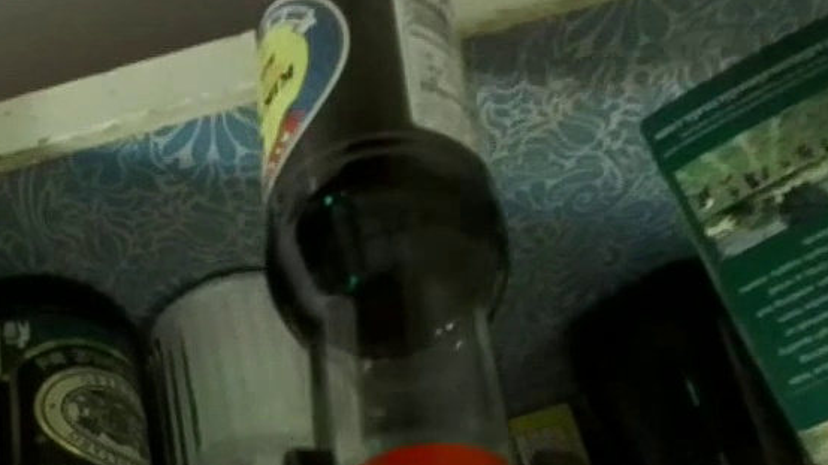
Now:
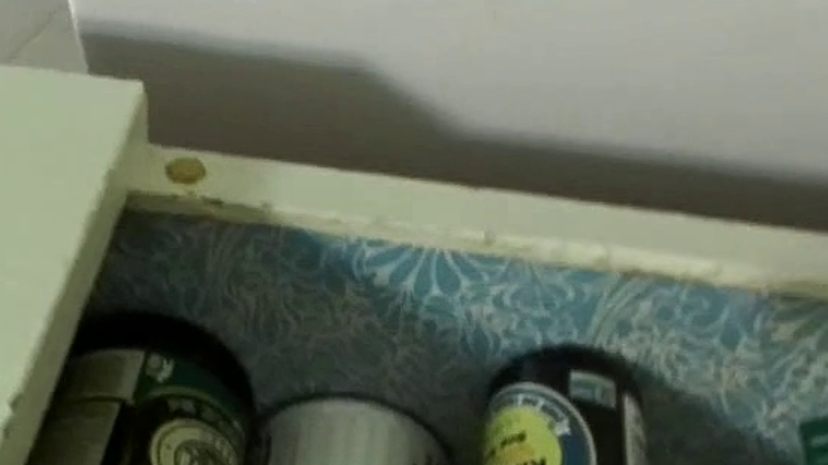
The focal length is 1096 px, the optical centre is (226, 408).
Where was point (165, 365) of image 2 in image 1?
[21, 329]
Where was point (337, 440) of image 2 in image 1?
[218, 324]
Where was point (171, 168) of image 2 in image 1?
out of view
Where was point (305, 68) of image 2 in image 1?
out of view
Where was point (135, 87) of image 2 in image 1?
out of view
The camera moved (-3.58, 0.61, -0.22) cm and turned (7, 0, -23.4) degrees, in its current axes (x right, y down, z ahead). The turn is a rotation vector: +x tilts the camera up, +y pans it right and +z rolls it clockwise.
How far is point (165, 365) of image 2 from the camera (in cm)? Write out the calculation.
In image 1: (21, 329)
Lens distortion: small
With the camera's turn undone = (21, 329) rotated by (-7, 0, 23.4) degrees = (43, 385)
Parallax in x = 43 - 165 = -122 px
Pixels from centre = 43 - 226 = -183 px
Depth = (focal length · move right - pixels from centre · move ahead) / parallax = (1096 · (-3.58) - (-183) · (-0.22)) / (-122) = (-3923.68 - 40.26) / (-122) = -3963.94 / (-122) = 32.5 cm
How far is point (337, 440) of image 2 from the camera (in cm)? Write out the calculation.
In image 1: (218, 324)
Lens distortion: small
With the camera's turn undone = (218, 324) rotated by (-7, 0, 23.4) degrees = (225, 458)
Parallax in x = 225 - 337 = -112 px
Pixels from centre = 225 - 226 = -1 px
Depth = (focal length · move right - pixels from centre · move ahead) / parallax = (1096 · (-3.58) - (-1) · (-0.22)) / (-112) = (-3923.68 - 0.22) / (-112) = -3923.9 / (-112) = 35.0 cm
